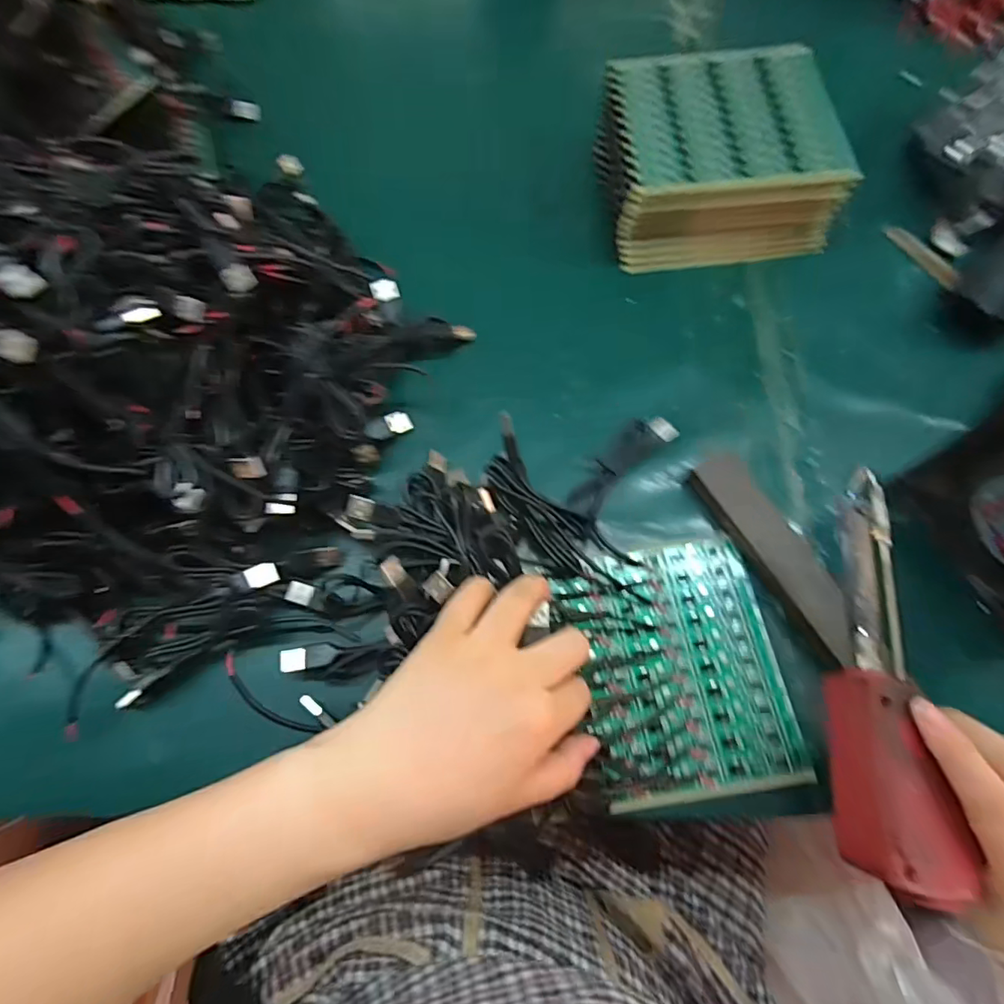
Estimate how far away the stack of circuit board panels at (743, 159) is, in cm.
41.7
